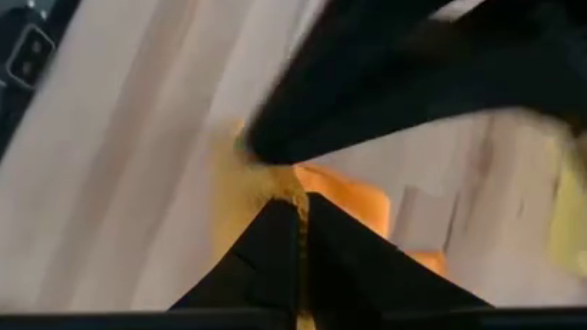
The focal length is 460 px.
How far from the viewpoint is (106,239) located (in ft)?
1.179

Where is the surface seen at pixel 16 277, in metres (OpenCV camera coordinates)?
(-0.212, 0.086, 0.346)

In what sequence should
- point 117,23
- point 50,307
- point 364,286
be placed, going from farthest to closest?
point 117,23, point 50,307, point 364,286

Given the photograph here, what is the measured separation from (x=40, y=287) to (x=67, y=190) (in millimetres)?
75

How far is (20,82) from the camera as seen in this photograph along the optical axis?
33.9cm

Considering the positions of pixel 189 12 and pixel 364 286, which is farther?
pixel 189 12

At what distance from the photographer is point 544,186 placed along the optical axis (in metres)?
0.416

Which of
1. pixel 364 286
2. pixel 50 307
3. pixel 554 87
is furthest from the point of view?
pixel 50 307

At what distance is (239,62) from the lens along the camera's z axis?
1.297 ft

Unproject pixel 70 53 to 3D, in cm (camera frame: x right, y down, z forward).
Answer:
(-19.0, -9.5, 37.7)

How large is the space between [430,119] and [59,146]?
0.335 meters

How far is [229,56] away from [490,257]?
27.7 centimetres

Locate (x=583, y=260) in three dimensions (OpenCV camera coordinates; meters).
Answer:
(0.244, 0.080, 0.410)

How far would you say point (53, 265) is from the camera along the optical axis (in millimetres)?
351

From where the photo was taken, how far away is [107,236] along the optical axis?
36.0 cm

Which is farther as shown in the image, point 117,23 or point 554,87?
point 117,23

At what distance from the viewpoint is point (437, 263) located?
39.1 cm

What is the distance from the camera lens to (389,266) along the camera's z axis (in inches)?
2.82

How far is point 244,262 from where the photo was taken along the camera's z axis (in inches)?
2.79

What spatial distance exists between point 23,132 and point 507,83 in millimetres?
370

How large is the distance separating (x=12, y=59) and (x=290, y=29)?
0.225 m

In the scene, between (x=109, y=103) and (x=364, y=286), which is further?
(x=109, y=103)

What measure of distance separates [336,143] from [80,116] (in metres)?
0.317
